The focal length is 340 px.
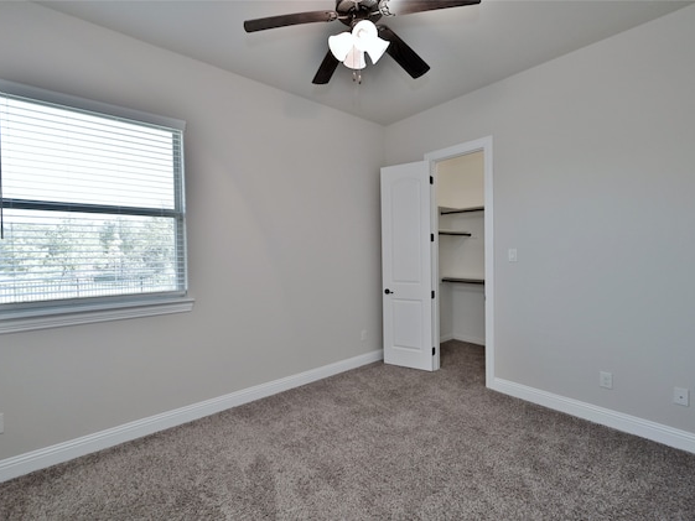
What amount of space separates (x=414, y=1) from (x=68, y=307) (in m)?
2.68

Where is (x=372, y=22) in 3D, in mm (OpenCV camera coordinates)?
(133, -1303, 1864)

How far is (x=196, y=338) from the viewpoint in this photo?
2688 mm

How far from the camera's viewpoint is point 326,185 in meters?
3.54

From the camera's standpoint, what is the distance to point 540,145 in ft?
9.40

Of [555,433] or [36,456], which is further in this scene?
[555,433]

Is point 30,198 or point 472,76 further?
point 472,76

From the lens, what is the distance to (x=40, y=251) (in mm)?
2036

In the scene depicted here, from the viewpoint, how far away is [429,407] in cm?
281

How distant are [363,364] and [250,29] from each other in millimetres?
3259

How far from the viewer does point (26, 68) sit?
200 cm

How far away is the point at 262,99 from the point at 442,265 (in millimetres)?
3252

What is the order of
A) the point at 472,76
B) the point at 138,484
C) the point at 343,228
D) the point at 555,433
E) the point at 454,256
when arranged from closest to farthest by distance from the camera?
the point at 138,484 → the point at 555,433 → the point at 472,76 → the point at 343,228 → the point at 454,256

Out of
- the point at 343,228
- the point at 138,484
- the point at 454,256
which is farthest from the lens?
the point at 454,256

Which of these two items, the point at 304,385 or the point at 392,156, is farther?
the point at 392,156

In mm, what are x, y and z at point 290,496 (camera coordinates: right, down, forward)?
(-308, 1269, 1818)

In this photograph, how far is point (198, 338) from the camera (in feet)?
8.86

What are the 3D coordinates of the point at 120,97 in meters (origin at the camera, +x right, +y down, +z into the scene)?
(-1.58, -1.14, 2.34)

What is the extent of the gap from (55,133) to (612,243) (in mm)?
3838

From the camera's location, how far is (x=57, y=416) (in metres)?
2.10

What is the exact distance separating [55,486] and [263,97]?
3122 millimetres

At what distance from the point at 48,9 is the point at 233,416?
119 inches

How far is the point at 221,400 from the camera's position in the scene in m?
2.80
